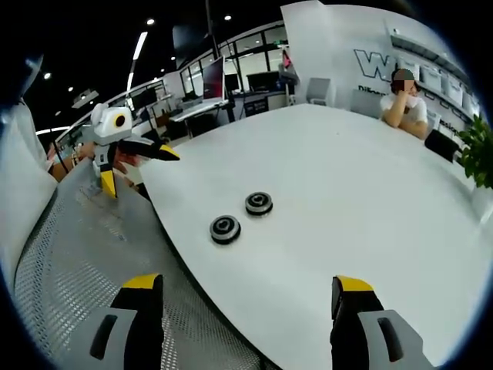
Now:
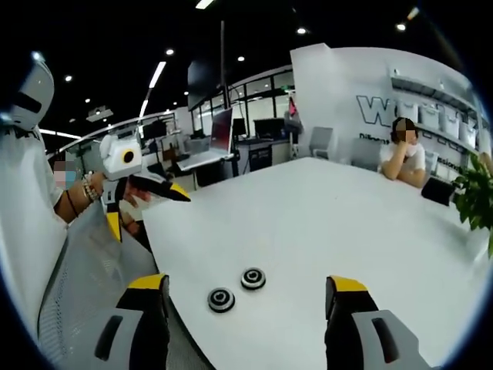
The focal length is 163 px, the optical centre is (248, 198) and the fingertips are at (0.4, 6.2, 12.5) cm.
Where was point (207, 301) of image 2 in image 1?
[209, 231]
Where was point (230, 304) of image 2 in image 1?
[235, 233]
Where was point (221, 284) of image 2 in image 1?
[224, 213]
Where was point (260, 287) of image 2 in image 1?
[267, 212]
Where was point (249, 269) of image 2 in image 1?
[254, 193]
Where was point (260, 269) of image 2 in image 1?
[266, 193]
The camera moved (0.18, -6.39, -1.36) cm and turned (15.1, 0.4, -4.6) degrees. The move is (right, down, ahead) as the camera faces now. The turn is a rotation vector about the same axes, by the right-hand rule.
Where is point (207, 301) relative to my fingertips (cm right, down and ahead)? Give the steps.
Match in image 1: (209, 231)
Lens distortion: too large to triangulate
Estimated depth ≈ 21.8 cm
Right of the camera ≈ -6.5 cm
Down from the camera ≈ 16.5 cm
From the fingertips = (right, down, depth) - fingertips = (-6.5, 16.5, 21.8) - (0.4, 6.2, 12.5) = (-6.9, 10.3, 9.3) cm
Between the fingers? no
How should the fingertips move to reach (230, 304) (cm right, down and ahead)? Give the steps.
Match in image 1: (235, 233)
Lens distortion: too large to triangulate
Estimated depth ≈ 21.2 cm
Right of the camera ≈ -2.6 cm
Down from the camera ≈ 16.5 cm
From the fingertips = (right, down, depth) - fingertips = (-2.6, 16.5, 21.2) - (0.4, 6.2, 12.5) = (-3.0, 10.3, 8.7) cm
Between the fingers? no
